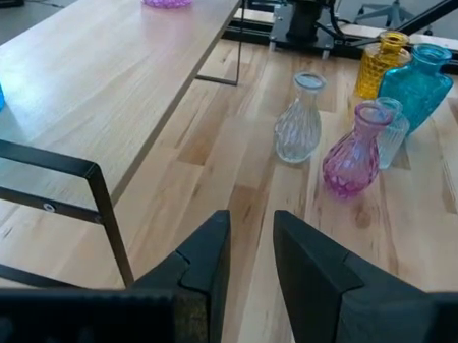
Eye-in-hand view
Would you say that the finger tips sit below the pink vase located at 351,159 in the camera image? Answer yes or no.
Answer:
Yes.
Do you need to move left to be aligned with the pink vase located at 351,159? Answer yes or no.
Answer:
no
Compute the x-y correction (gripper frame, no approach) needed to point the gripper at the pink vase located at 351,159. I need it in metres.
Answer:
It's 0.127 metres right and 0.060 metres down.
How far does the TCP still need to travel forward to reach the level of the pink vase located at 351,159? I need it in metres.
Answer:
The pink vase located at 351,159 is 0.248 metres ahead.
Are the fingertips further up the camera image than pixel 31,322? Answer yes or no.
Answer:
Yes.
